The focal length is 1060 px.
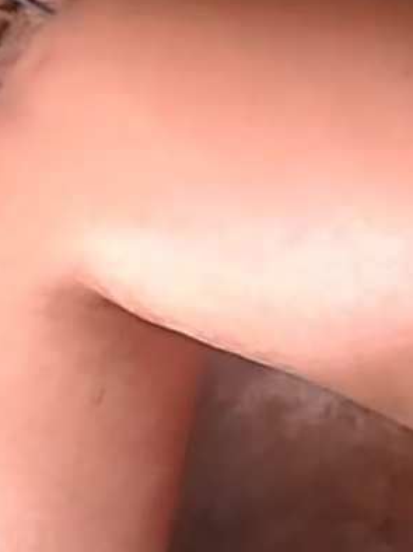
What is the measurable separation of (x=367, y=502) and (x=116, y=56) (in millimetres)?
272

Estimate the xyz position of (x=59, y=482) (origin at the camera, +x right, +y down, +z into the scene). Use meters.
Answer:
(-0.054, 0.077, 0.398)

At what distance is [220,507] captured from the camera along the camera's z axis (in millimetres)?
535

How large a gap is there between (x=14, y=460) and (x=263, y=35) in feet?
0.591

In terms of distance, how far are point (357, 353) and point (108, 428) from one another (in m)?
0.099

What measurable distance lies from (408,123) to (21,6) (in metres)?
0.304

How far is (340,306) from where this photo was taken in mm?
392

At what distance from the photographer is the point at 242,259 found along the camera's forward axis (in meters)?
0.389

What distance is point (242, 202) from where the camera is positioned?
380 mm

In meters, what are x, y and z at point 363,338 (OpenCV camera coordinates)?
(0.059, 0.023, 0.398)

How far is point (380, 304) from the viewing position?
389 mm

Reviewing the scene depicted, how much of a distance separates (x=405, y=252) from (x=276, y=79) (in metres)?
0.078

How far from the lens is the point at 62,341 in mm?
400

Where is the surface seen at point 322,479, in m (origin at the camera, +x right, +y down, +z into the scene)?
(0.060, 0.104, 0.540)

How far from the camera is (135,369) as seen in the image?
1.354ft

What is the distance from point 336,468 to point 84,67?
25.5 cm

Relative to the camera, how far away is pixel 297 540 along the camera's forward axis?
0.531 metres

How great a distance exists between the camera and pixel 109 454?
40.7 cm
